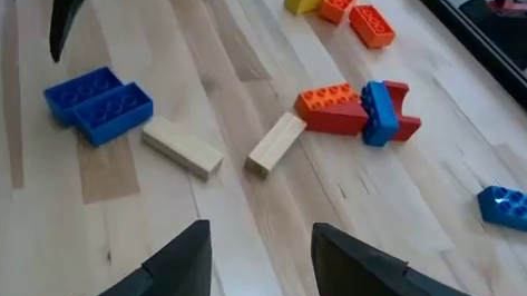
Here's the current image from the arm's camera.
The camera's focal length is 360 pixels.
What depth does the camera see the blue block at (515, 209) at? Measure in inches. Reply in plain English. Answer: The estimated depth of the blue block at (515, 209) from the camera is 13.4 inches.
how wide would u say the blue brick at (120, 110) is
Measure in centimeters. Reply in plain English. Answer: In reality, the blue brick at (120, 110) is 3.8 centimeters wide.
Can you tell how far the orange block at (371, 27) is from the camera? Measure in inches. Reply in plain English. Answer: Relative to the camera, the orange block at (371, 27) sits at a depth of 18.4 inches.
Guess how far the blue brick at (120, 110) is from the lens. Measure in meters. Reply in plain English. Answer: The camera sees the blue brick at (120, 110) at a depth of 0.329 meters.
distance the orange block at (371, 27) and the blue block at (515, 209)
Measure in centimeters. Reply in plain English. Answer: The distance of the orange block at (371, 27) from the blue block at (515, 209) is about 27.3 centimeters.
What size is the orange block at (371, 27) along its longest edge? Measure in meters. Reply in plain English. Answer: Along its longest axis, the orange block at (371, 27) measures 0.067 meters.
